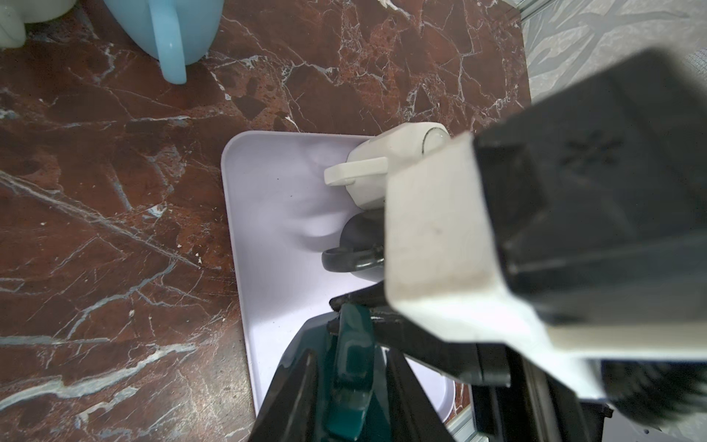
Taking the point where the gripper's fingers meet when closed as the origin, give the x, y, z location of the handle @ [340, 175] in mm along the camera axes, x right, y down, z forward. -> (-11, -92, 155)
